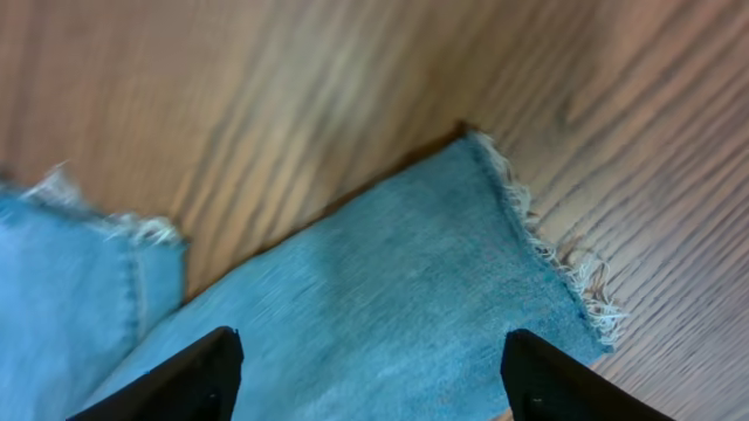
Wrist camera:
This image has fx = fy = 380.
### Suppose a detector swapped the horizontal pixel positions of the frayed hem at pixel (586, 275) and the denim at pixel (372, 310), with x growing rightward. Would the x-value it gives the denim at pixel (372, 310) be too large or too small?
A. too large
B. too small
A. too large

### With pixel x growing to the right, is the frayed hem at pixel (586, 275)'s x-coordinate larger or smaller than the gripper's in the camera image?
A. larger
B. smaller
A. larger

